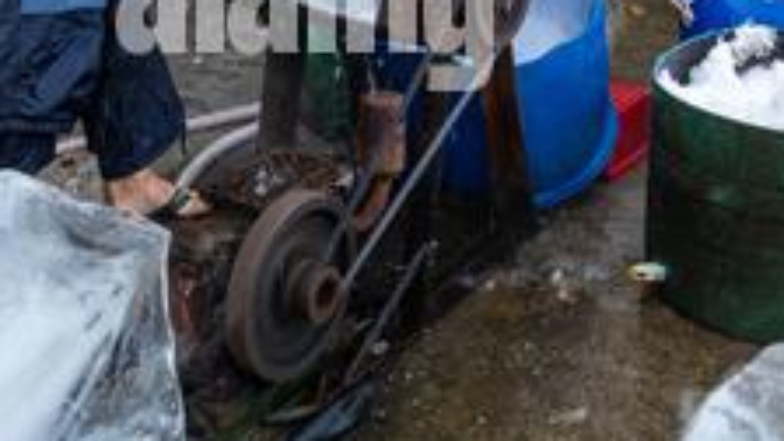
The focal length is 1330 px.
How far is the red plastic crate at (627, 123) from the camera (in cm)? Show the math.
Edges: (631, 79), (624, 176)
True size ≈ 33.5 cm
Apparent size = √((631 - 624)² + (176 - 79)²) = 97 px
Distance from the camera = focal length · true size / apparent size = 1330 · 33.5 / 97 = 459.3 cm
